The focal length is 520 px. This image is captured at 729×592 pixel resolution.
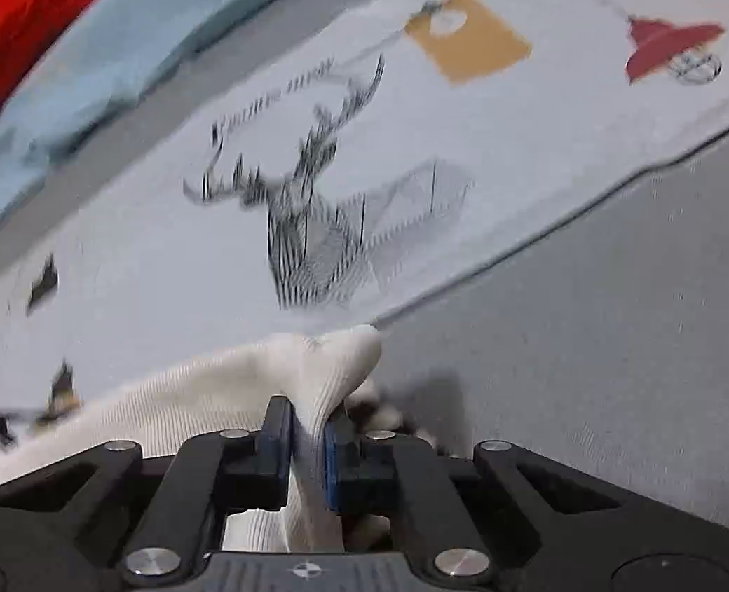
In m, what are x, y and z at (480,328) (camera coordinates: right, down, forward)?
(0.049, 0.014, 0.219)

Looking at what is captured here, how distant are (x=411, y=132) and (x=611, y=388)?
0.194 m

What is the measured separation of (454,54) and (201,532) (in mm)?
336

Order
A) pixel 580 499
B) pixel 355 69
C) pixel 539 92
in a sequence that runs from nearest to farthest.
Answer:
pixel 580 499 → pixel 539 92 → pixel 355 69

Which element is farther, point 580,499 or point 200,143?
point 200,143

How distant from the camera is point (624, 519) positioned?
6.4 cm

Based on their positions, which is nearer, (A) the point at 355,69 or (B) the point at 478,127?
(B) the point at 478,127

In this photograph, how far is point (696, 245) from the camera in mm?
184

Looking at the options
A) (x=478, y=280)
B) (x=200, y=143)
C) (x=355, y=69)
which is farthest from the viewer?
(x=200, y=143)

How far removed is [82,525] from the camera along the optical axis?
0.059m

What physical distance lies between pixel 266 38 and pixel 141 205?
219 millimetres

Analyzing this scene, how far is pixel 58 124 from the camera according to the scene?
0.607m

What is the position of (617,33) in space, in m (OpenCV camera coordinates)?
(0.157, -0.156, 0.263)

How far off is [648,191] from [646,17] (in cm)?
14.3

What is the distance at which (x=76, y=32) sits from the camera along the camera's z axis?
57.1 cm

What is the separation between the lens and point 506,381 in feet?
0.659

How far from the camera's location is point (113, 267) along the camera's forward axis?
406mm

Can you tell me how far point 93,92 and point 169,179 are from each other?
0.977 ft

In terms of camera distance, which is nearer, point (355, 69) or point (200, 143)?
point (355, 69)

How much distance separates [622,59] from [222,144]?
0.313m

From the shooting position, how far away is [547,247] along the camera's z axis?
0.221 m

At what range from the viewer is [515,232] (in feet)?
0.766

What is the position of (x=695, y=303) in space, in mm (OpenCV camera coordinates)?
(129, 3, 175)
